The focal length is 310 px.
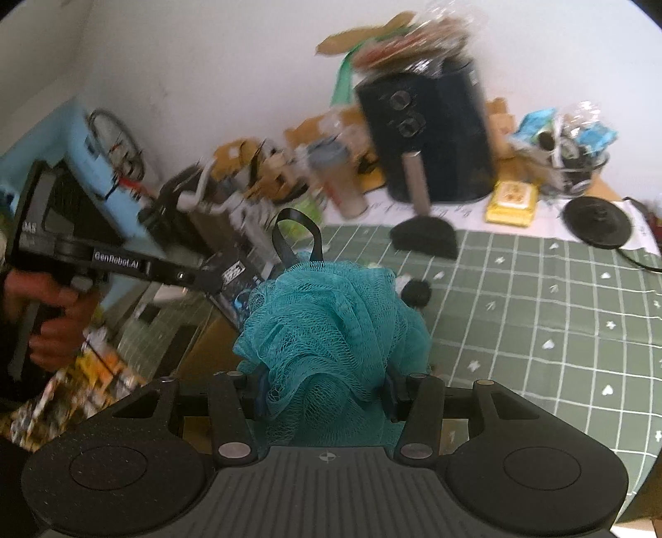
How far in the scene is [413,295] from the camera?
1.427ft

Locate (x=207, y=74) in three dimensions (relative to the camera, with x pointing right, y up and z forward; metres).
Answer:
(-0.535, 0.959, 1.074)

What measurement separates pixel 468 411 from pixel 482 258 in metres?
0.453

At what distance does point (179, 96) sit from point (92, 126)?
3.822 feet

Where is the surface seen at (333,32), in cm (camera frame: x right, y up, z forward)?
(2.0, 79.1, 71.7)

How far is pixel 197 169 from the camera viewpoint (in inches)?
26.00

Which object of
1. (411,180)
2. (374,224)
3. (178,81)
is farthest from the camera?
(178,81)

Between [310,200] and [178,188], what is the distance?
308mm

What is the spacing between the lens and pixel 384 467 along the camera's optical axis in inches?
2.05

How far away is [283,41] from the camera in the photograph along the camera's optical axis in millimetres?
815

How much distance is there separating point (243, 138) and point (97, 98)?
176.6cm

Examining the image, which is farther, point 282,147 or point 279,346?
point 282,147

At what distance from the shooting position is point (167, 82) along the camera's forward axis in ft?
3.991

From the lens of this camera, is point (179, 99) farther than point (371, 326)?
Yes

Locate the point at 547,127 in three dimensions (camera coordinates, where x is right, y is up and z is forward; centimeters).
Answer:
(40.3, 29.5, 40.5)

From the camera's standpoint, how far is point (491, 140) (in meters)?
0.509

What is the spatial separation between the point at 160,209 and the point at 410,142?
546 mm

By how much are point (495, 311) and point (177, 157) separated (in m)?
1.959

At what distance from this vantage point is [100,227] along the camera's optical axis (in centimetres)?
359.5

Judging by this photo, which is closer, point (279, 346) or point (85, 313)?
point (279, 346)

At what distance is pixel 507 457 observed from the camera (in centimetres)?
4.9

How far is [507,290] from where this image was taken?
40.8 centimetres

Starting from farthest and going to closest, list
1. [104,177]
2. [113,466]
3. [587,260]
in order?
1. [104,177]
2. [587,260]
3. [113,466]
